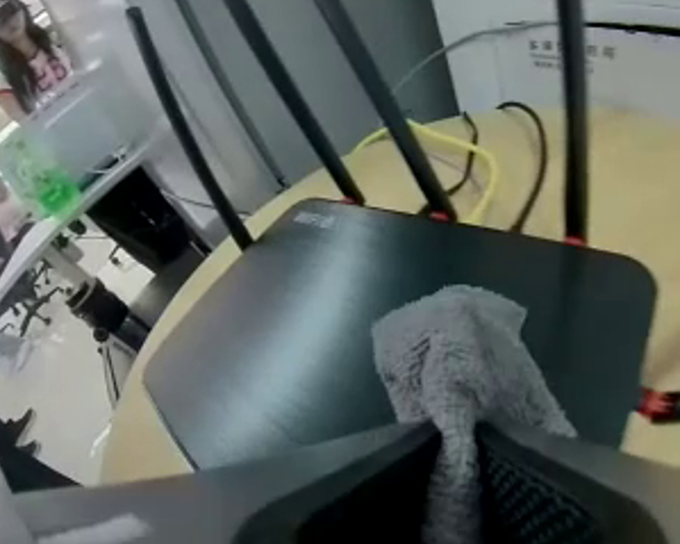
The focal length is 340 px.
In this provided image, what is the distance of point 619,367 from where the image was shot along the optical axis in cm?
9.1

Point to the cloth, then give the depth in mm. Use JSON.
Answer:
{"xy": [449, 353], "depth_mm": 110}

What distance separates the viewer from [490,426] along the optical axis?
0.091 meters

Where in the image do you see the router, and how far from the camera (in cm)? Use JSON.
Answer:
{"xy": [276, 328], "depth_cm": 19.0}

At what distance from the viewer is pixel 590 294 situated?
113 mm

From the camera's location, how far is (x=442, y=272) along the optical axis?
0.160 m

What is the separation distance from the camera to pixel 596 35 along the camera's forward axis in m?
0.226

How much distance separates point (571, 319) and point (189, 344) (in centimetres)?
21.3

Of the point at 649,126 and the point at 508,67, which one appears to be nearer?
the point at 649,126

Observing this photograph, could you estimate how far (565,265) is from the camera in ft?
0.418

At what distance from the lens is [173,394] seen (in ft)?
0.643

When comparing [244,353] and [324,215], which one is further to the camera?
[324,215]

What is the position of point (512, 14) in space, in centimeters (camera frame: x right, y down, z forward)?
(17.5, -29.4, 29.4)

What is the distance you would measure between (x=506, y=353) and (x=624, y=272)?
65mm

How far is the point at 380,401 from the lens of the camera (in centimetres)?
13.2

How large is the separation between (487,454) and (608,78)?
0.368 metres

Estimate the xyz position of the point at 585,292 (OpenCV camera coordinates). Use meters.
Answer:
(0.098, 0.009, 0.115)

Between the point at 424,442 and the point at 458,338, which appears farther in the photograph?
the point at 458,338
